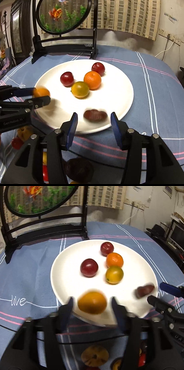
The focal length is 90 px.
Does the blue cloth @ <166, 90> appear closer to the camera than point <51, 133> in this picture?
no
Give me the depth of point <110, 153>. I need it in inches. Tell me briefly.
In camera coordinates, point <110, 153> has a depth of 4.8 inches.
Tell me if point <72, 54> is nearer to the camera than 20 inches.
yes
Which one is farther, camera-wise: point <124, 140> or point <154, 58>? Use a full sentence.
Of the two, point <124, 140> and point <154, 58>, the farther is point <154, 58>.
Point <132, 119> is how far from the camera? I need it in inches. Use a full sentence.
As far as I can tell, point <132, 119> is 6.5 inches from the camera.
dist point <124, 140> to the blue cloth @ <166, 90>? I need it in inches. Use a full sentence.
Taking depth into account, point <124, 140> and the blue cloth @ <166, 90> are 10.6 inches apart.
